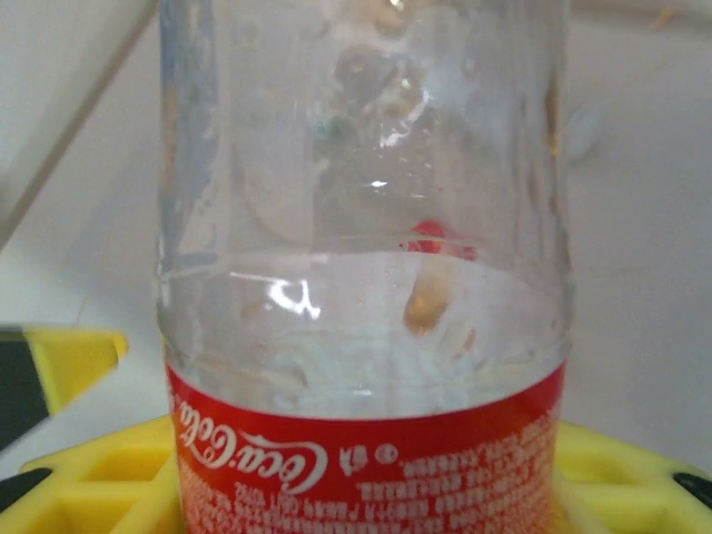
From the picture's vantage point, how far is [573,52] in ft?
1.305

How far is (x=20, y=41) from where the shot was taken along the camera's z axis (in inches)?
22.28

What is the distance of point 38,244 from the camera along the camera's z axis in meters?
0.569

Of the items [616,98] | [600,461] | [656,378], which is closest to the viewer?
[600,461]

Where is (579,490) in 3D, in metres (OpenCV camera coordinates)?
(0.031, 0.030, 0.059)

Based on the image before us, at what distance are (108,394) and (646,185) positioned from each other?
0.540 metres

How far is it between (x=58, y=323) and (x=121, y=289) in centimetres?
9.7

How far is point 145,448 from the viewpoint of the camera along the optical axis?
70mm

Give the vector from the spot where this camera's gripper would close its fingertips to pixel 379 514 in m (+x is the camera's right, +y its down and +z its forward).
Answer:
(0.001, -0.015, -0.062)

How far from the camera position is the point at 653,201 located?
13.26 inches

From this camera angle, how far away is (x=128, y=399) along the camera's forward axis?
445 millimetres

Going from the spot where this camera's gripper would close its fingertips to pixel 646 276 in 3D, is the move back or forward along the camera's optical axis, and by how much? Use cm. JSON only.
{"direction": "forward", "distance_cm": 22.9}

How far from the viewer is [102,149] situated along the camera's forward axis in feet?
1.915

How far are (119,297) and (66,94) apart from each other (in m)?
0.355

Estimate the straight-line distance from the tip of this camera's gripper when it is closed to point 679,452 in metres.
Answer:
0.300

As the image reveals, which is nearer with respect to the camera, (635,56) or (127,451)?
(127,451)

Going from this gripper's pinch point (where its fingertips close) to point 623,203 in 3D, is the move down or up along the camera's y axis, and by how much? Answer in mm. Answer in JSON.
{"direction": "up", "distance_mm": 84}

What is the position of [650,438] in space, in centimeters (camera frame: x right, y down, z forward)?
(20.1, 11.6, 29.3)

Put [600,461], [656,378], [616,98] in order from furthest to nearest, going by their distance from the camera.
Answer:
1. [616,98]
2. [656,378]
3. [600,461]

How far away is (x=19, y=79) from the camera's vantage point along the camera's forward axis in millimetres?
581

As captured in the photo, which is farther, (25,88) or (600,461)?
(25,88)

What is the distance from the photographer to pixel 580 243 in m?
0.346

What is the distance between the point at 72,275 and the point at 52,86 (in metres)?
0.293

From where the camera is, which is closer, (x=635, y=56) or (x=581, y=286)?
(x=581, y=286)

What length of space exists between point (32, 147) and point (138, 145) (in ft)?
0.640

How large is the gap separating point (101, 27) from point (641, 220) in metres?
0.738

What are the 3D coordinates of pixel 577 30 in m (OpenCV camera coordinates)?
(0.209, -0.221, 0.403)
